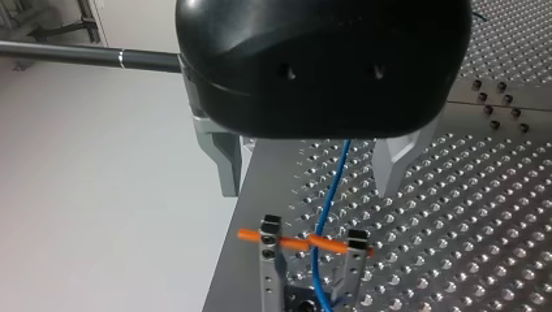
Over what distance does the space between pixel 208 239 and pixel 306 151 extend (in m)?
0.82

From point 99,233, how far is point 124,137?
0.47 m

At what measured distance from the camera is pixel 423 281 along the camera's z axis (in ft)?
0.97

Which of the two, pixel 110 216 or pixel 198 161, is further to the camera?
pixel 198 161

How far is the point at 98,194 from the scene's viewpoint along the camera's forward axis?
4.287 feet

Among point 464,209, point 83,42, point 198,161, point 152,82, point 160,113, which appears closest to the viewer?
point 464,209

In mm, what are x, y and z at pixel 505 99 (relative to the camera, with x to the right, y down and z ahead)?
(270, -83, 476)

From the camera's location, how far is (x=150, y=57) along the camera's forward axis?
615mm

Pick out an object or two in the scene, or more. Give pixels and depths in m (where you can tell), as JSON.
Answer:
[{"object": "orange pin", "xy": [292, 242], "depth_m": 0.120}, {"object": "cable", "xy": [331, 189]}, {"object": "clip", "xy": [306, 259]}]

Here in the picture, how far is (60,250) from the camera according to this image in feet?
3.77

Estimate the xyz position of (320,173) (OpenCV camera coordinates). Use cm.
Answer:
(3.9, 0.5, 37.9)

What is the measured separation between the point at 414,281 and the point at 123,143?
4.619 ft

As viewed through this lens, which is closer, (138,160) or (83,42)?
(138,160)

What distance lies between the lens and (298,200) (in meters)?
0.35

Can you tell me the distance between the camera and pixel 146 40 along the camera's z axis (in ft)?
5.80

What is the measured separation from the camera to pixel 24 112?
5.470 ft

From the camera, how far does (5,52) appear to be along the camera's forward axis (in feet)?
2.10

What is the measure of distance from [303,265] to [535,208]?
214mm
